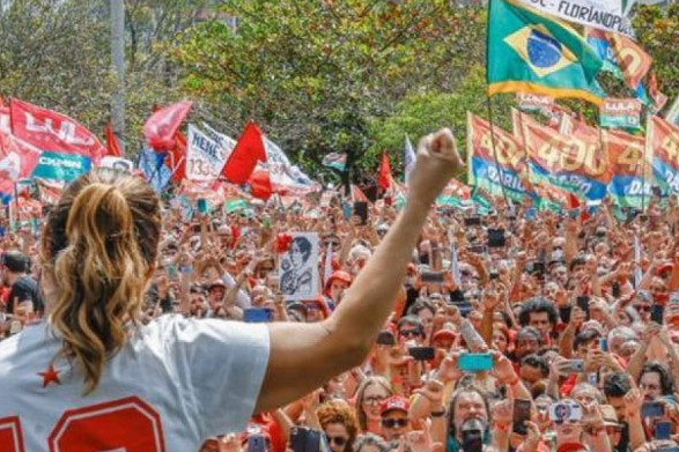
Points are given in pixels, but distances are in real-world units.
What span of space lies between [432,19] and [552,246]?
3025 centimetres

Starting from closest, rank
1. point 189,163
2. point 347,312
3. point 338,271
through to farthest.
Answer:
1. point 347,312
2. point 338,271
3. point 189,163

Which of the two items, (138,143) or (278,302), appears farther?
(138,143)

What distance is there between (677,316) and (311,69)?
109 feet

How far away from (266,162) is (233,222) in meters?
1.45

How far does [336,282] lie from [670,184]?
30.7 feet

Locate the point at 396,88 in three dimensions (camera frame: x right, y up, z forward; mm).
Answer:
(1283, 3117, 46636)

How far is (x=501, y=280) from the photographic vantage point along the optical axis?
1474 cm

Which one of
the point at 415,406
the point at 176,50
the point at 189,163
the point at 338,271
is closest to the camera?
the point at 415,406

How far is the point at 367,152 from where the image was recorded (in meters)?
45.7

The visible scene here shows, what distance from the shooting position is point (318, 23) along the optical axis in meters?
46.0

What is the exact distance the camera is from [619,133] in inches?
1021

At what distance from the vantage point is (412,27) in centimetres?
4783

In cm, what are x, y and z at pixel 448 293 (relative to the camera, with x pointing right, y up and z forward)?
(74, -46, 1400)

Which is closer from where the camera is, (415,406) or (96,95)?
(415,406)

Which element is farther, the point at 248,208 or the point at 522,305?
the point at 248,208

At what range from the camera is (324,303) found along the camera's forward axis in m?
13.1

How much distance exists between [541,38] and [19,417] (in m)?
12.6

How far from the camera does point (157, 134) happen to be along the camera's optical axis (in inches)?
1040

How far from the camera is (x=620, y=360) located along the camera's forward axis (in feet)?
36.4

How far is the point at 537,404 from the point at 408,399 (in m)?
0.66

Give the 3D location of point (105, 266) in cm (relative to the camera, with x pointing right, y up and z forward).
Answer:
(-33, -6, 288)

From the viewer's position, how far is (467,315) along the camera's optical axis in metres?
12.3
